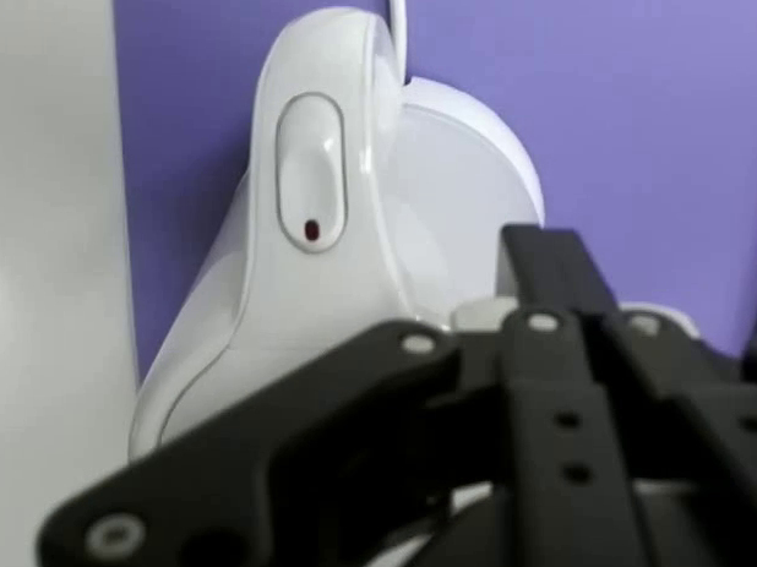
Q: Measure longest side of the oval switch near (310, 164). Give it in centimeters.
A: The longest visible dimension of the oval switch near (310, 164) is 3.9 cm.
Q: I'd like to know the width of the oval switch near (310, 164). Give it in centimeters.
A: Side to side, the width of the oval switch near (310, 164) is about 1.7 cm.
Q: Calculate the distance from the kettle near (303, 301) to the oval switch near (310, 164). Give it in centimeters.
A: Straight-line distance, the kettle near (303, 301) to the oval switch near (310, 164): 3.4 cm.
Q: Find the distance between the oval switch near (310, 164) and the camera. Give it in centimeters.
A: The oval switch near (310, 164) lies at roughly 21.7 cm from the camera.
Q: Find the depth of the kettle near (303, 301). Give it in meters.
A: Seen from the camera, the kettle near (303, 301) lies at a depth of 0.223 m.
